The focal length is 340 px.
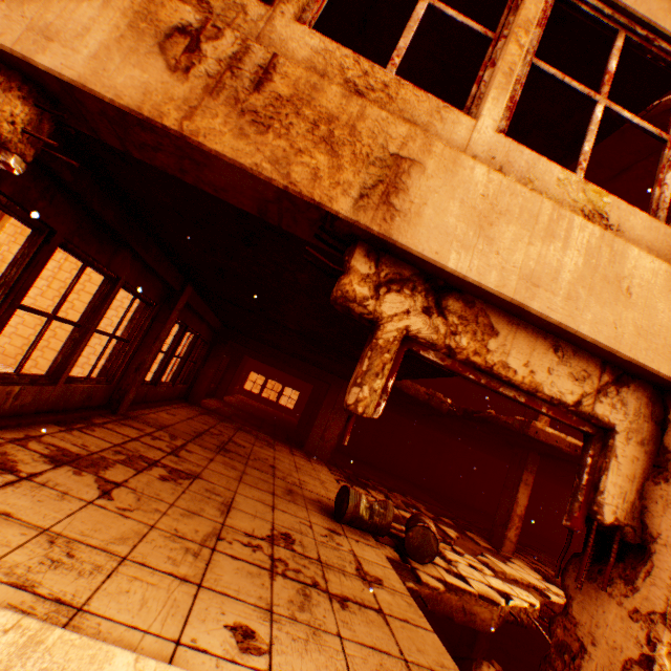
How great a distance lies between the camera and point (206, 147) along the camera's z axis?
1.62m

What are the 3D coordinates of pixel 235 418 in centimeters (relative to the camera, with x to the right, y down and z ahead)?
(-341, 284, 1141)

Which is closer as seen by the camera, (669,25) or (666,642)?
(666,642)

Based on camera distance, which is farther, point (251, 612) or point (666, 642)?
point (251, 612)

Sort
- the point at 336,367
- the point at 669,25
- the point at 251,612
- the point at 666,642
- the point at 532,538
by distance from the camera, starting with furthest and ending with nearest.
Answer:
the point at 532,538
the point at 336,367
the point at 669,25
the point at 251,612
the point at 666,642

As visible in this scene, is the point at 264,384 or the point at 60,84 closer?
the point at 60,84

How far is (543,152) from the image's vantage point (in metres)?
4.44

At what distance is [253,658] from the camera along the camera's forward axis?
1.97 metres

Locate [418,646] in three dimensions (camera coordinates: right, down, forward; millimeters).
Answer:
(700, 2610, 2816)

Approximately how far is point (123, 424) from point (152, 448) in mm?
963

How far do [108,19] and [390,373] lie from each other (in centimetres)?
224

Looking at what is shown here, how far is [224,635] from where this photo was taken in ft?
6.72

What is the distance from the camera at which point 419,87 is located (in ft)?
14.1

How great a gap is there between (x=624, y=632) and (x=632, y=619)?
84 mm

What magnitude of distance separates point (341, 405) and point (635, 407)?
979cm

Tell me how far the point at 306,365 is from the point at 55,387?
25.3 ft

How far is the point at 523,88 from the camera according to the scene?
3.84 m

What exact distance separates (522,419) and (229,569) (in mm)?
7033

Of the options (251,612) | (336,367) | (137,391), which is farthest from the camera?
(336,367)

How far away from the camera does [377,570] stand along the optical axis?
3990 millimetres

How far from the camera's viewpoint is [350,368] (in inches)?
333

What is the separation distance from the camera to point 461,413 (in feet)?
29.7

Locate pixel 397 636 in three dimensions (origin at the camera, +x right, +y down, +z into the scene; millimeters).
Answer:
(524, 2534, 2820)
